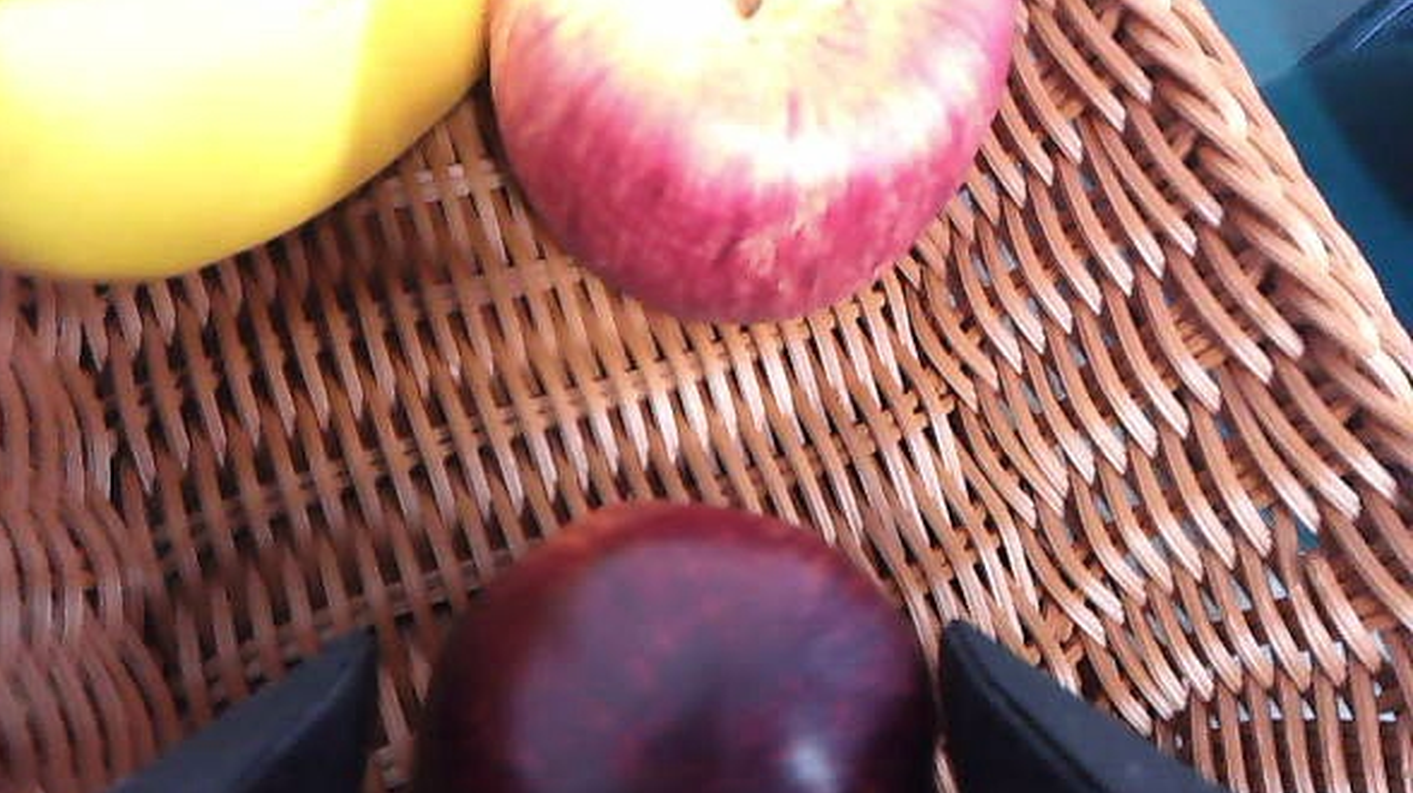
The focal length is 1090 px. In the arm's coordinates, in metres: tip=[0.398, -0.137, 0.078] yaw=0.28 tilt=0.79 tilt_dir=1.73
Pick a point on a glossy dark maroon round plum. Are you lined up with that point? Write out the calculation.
Glossy dark maroon round plum: at (681, 741)
Going straight down, the gripper lands at: (670, 657)
Gap right in the picture ~ -0.001 m
Gap up in the picture ~ -0.012 m
Picture right, in the arm's axes = (cos(yaw), sin(yaw)) = (cos(0.28), sin(0.28)) = (0.961, 0.276)
Picture up, in the arm's axes = (-sin(yaw), cos(yaw)) = (-0.276, 0.961)
Move = gap right * picture right + gap up * picture up = -0.001 * (0.961, 0.276) + (-0.012) * (-0.276, 0.961) = (0.002, -0.012) m
Target = tip + move = (0.398, -0.137) + (0.002, -0.012) = (0.400, -0.149) m
Length of the move = sqrt(0.002**2 + (-0.012)**2) = 0.012 m
Lined up (within 0.02 m)? 0.012 < 0.02, so yes
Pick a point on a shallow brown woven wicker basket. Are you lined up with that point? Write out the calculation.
Shallow brown woven wicker basket: at (669, 443)
Going straight down, the gripper lands at: (670, 657)
Gap right in the picture ~ 0.005 m
Gap up in the picture ~ 0.041 m
Picture right, in the arm's axes = (cos(yaw), sin(yaw)) = (cos(0.28), sin(0.28)) = (0.961, 0.276)
Picture up, in the arm's axes = (-sin(yaw), cos(yaw)) = (-0.276, 0.961)
Move = gap right * picture right + gap up * picture up = 0.005 * (0.961, 0.276) + 0.041 * (-0.276, 0.961) = (-0.007, 0.041) m
Target = tip + move = (0.398, -0.137) + (-0.007, 0.041) = (0.391, -0.096) m
Length of the move = sqrt((-0.007)**2 + 0.041**2) = 0.042 m
Lined up (within 0.02 m)? 0.042 >= 0.02, so no
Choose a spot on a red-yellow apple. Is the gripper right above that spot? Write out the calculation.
Red-yellow apple: at (753, 46)
Going straight down, the gripper lands at: (670, 657)
Gap right in the picture ~ 0.006 m
Gap up in the picture ~ 0.065 m
Picture right, in the arm's axes = (cos(yaw), sin(yaw)) = (cos(0.28), sin(0.28)) = (0.961, 0.276)
Picture up, in the arm's axes = (-sin(yaw), cos(yaw)) = (-0.276, 0.961)
Move = gap right * picture right + gap up * picture up = 0.006 * (0.961, 0.276) + 0.065 * (-0.276, 0.961) = (-0.012, 0.064) m
Target = tip + move = (0.398, -0.137) + (-0.012, 0.064) = (0.386, -0.073) m
Length of the move = sqrt((-0.012)**2 + 0.064**2) = 0.065 m
Lined up (within 0.02 m)? 0.065 >= 0.02, so no
